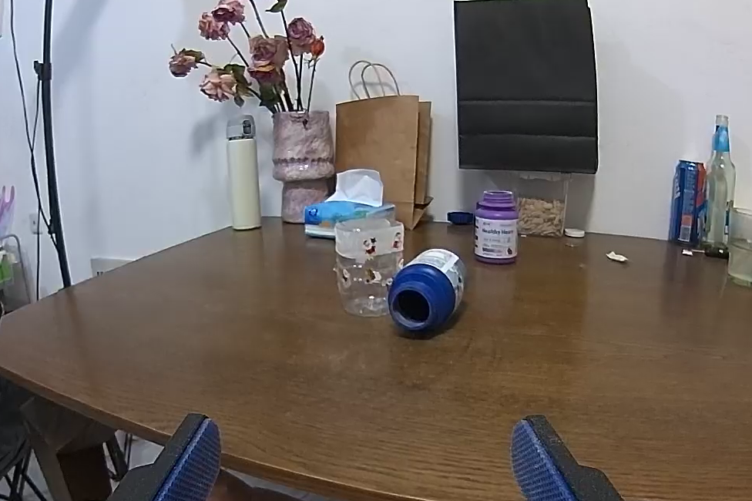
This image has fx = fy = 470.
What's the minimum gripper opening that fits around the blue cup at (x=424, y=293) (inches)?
roughly 2.4 inches
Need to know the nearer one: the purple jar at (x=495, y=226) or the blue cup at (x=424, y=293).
Going with the blue cup.
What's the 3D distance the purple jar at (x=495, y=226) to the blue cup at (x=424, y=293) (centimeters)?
Somewhere around 28.2 centimeters.
